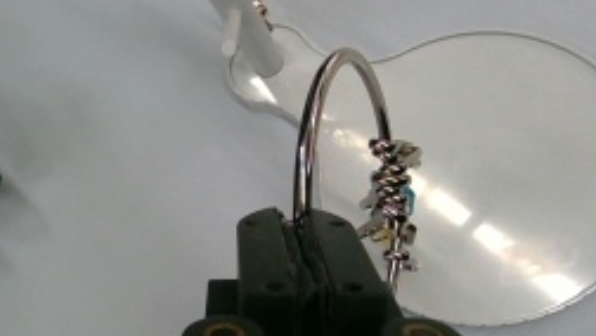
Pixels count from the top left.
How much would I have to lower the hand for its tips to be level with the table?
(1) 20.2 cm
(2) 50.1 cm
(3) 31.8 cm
(1)

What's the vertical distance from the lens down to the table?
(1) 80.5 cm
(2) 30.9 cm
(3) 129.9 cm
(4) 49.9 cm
(2)

